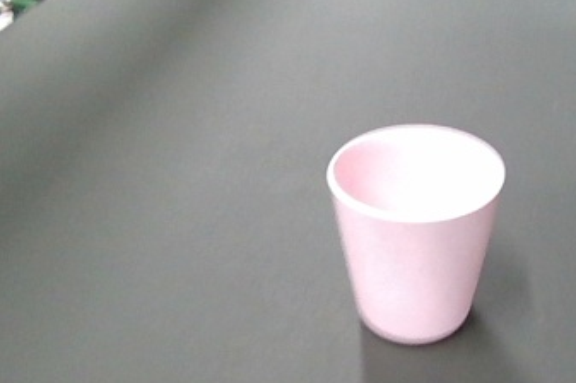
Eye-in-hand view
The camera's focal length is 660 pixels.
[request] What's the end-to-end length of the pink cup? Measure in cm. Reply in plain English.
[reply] Somewhere around 10.3 cm.
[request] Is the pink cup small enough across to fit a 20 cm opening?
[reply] yes
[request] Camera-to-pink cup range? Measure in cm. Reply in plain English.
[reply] Maybe 32.3 cm.
